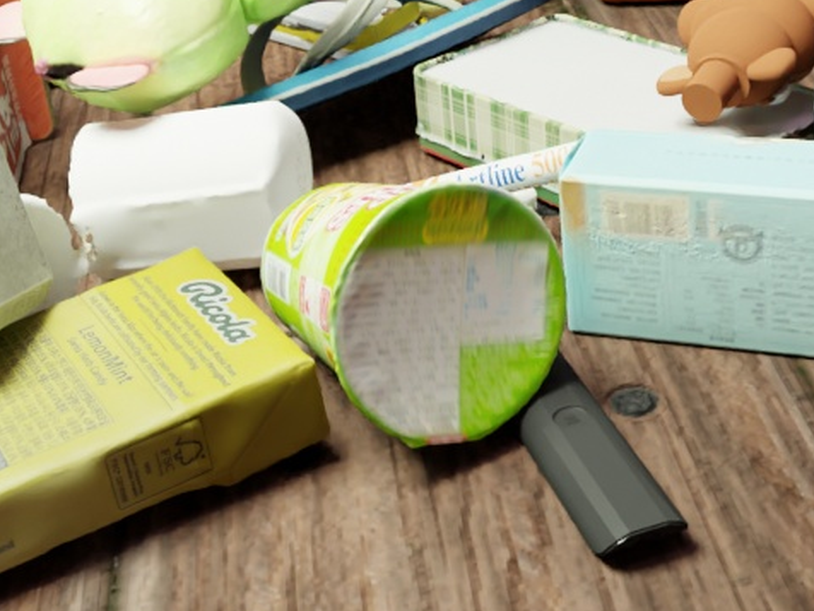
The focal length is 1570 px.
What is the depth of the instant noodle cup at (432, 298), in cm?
61.7
